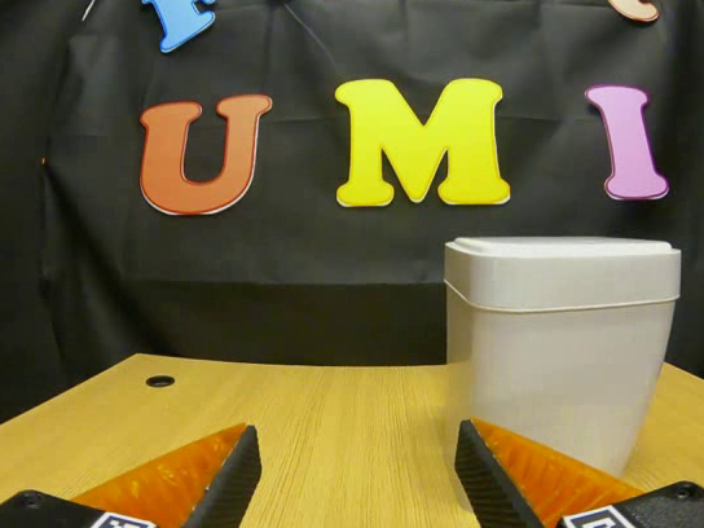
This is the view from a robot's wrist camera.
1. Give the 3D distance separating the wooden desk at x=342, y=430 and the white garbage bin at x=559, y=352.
30 cm
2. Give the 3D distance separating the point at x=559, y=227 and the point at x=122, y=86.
94 cm
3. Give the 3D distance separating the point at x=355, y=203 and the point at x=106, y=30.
76 cm
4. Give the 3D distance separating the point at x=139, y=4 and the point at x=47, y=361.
95 cm
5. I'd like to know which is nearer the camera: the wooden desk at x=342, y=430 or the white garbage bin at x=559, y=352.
the white garbage bin
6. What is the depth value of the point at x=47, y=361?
68 cm
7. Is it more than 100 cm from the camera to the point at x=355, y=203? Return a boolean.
false
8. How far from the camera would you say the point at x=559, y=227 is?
69 cm
